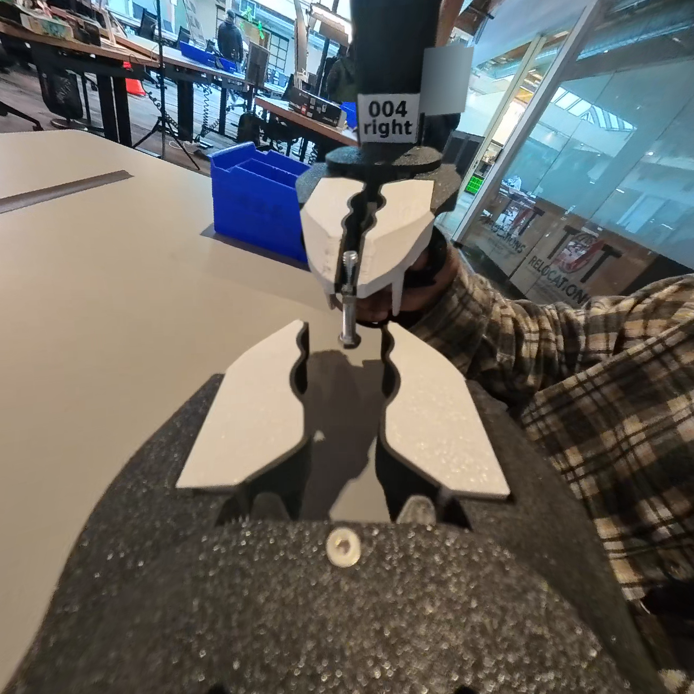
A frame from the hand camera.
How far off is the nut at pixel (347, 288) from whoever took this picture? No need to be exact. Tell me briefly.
About 12 cm from the camera.

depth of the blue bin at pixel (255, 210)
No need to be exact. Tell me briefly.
Roughly 42 cm from the viewpoint.

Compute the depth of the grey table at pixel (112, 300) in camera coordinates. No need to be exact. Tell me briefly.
Maybe 28 cm.

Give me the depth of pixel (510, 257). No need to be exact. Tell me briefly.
That's 328 cm.

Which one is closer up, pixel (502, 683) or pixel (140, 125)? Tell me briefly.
Closer: pixel (502, 683)

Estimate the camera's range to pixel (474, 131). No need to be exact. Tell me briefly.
Roughly 440 cm.

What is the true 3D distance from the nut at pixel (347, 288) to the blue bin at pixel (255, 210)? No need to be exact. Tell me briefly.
roughly 37 cm

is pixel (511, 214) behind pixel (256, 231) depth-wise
Yes

